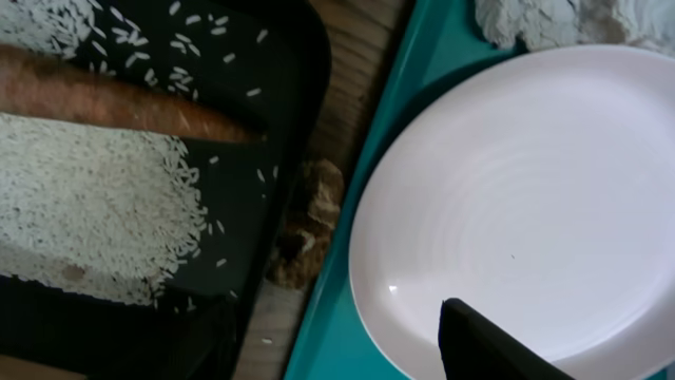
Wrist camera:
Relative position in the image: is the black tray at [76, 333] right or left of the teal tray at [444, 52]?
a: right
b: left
b

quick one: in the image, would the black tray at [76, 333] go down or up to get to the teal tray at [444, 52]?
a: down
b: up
b

